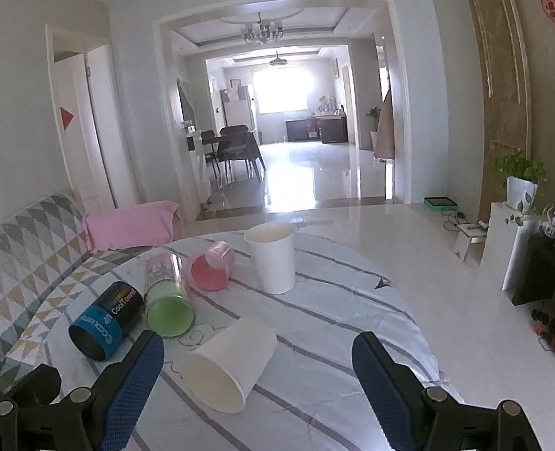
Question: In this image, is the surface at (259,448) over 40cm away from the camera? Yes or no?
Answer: no

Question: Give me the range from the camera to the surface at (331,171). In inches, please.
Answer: Roughly 160.6in from the viewpoint.

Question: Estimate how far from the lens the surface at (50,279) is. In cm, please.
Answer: About 114.3cm from the camera.

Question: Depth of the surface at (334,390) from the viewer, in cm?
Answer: It's 24.9cm away.

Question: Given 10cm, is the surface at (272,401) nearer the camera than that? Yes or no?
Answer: no

